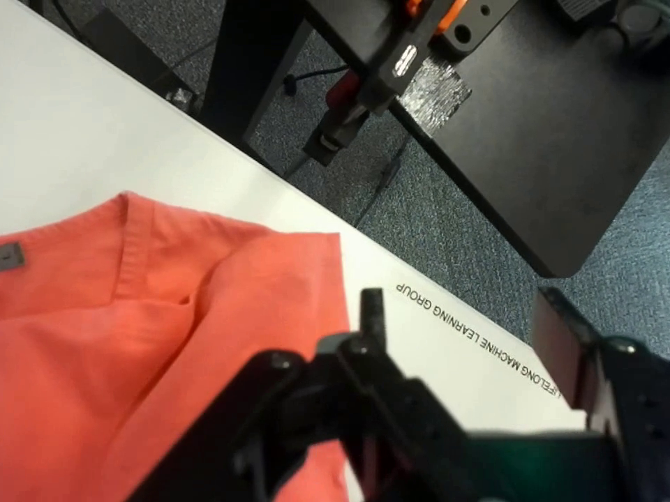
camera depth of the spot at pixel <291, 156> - 114.0 centimeters.
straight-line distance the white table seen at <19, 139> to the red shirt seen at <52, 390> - 13.8 centimeters.
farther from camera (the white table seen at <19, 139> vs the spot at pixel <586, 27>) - The spot at pixel <586, 27>.
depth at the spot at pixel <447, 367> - 34.5 centimeters.
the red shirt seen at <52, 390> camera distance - 27.6 centimeters.
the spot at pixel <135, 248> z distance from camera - 29.4 centimeters.
